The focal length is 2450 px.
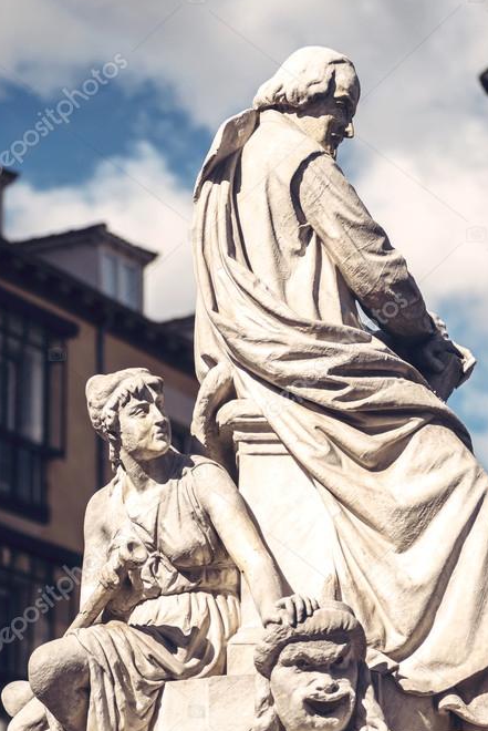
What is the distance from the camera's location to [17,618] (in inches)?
1733

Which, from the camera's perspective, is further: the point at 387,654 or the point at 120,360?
the point at 120,360

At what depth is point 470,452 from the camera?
11.4 meters

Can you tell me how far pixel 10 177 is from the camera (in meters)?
51.4

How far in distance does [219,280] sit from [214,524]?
1.30 metres

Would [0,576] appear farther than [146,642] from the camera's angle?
Yes

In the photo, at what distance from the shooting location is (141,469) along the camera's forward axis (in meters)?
11.4

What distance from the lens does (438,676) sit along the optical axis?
35.2ft

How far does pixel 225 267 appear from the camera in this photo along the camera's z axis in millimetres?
11764

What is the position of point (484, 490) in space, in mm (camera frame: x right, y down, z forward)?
(1099, 570, 11211)

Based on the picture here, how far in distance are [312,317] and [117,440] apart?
43.0 inches

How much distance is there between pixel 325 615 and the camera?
10.3 meters

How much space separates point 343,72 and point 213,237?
112cm

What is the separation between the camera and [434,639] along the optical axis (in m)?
10.8

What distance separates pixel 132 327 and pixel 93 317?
1.16 meters

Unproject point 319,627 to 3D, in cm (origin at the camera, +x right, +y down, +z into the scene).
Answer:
(32, 110, 1027)

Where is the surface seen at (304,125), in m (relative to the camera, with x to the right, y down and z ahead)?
(0.30, -1.19, 12.25)

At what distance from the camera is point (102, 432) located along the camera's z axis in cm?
1155

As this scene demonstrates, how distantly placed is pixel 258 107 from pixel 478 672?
3.21 m

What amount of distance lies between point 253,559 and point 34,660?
107 cm
